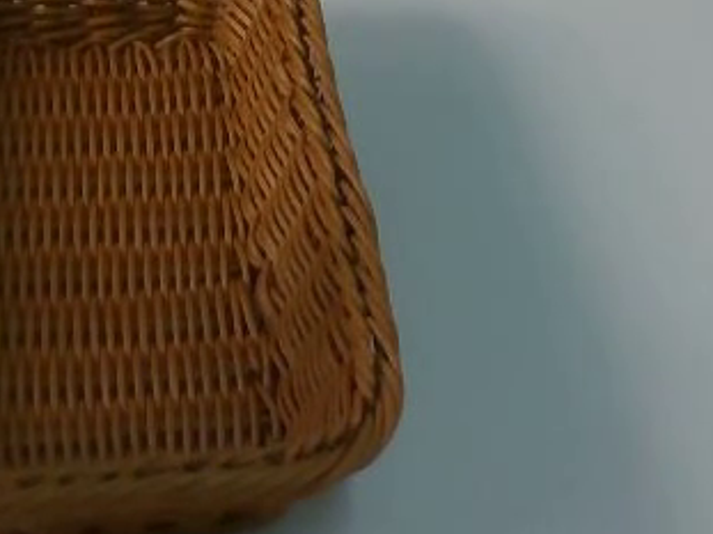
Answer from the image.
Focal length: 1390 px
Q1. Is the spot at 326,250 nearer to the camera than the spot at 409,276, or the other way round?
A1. the spot at 326,250

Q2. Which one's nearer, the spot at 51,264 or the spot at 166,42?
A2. the spot at 51,264

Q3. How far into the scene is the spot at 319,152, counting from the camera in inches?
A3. 18.4 inches

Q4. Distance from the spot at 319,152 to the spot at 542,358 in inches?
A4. 4.4 inches

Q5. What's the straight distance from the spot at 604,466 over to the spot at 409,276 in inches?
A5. 4.0 inches

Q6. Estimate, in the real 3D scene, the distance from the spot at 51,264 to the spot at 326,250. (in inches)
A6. 4.5 inches

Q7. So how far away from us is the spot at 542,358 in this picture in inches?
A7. 19.7 inches

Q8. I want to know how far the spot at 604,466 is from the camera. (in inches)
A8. 18.6 inches

